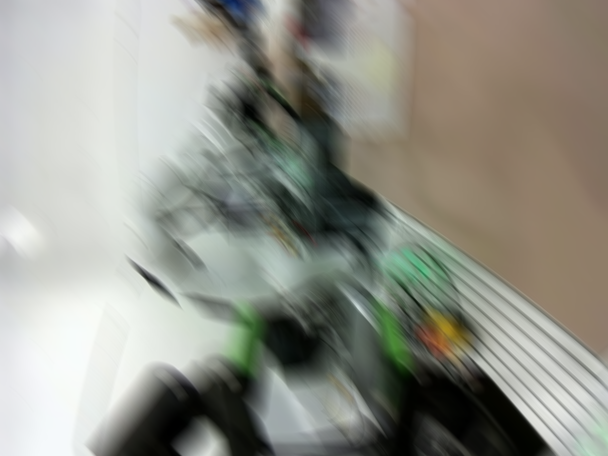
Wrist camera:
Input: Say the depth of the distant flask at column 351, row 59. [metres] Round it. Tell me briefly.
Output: 0.7 m or so.
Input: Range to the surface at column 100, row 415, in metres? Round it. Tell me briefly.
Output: About 2.1 m.
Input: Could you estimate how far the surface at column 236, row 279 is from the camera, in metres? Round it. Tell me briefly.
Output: Estimated at 0.8 m.
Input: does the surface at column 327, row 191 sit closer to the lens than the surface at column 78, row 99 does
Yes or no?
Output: yes
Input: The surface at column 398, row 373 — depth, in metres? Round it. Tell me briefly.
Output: 0.1 m from the camera.
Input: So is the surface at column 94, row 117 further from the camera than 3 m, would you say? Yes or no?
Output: yes
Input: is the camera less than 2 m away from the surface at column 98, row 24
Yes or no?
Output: no
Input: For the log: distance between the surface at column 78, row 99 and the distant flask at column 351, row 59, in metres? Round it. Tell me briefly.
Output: Best guess: 4.4 m.
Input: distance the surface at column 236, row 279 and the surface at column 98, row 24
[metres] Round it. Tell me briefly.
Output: Somewhere around 4.6 m.
